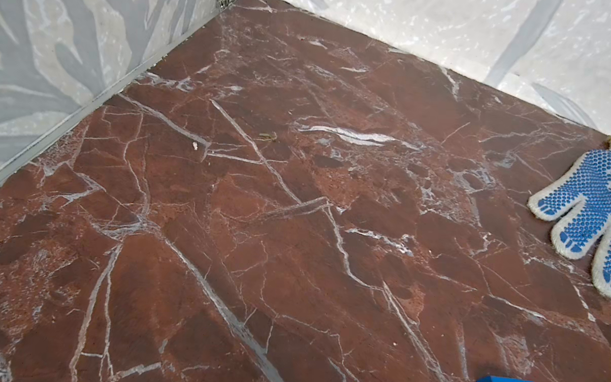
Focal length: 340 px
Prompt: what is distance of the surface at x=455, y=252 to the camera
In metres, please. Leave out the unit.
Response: 0.299

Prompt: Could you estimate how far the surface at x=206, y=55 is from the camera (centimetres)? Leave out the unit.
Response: 38.2

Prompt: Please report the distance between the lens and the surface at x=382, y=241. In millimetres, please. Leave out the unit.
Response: 287

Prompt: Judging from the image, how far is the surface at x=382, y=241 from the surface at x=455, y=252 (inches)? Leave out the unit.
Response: 2.4

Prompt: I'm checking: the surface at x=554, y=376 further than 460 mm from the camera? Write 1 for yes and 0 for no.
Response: 0

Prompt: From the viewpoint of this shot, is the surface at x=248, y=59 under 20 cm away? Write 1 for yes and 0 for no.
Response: 0

